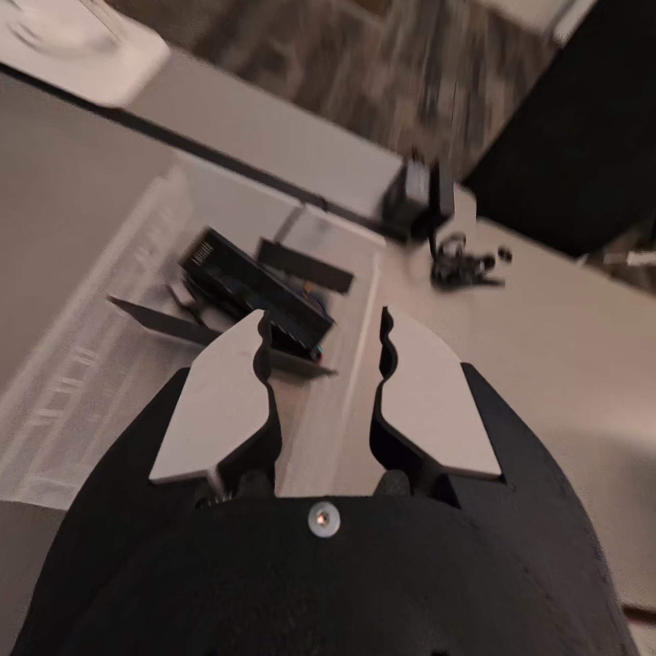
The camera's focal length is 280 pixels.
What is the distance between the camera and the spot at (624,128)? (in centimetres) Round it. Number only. 51
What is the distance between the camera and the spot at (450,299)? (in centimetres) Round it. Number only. 42
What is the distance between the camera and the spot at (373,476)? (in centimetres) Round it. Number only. 31
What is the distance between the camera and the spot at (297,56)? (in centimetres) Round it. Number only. 158
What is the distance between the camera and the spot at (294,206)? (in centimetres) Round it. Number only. 27
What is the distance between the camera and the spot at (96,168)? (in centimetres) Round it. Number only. 33
